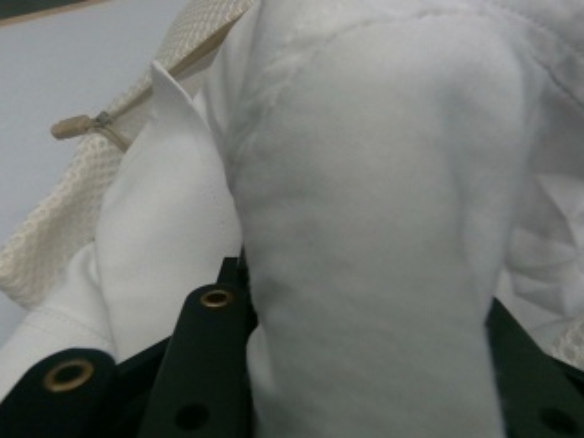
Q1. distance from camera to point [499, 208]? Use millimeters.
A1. 77 millimeters or so.

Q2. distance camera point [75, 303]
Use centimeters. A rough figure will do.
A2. I'd say 15 centimeters.

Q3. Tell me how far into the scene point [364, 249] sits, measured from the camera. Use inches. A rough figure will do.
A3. Point [364, 249] sits about 3 inches away.

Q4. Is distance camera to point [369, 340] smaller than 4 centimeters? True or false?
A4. False.

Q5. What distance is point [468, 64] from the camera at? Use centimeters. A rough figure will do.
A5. 7 centimeters or so.

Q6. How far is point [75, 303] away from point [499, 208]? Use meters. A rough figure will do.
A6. Somewhere around 0.15 meters.

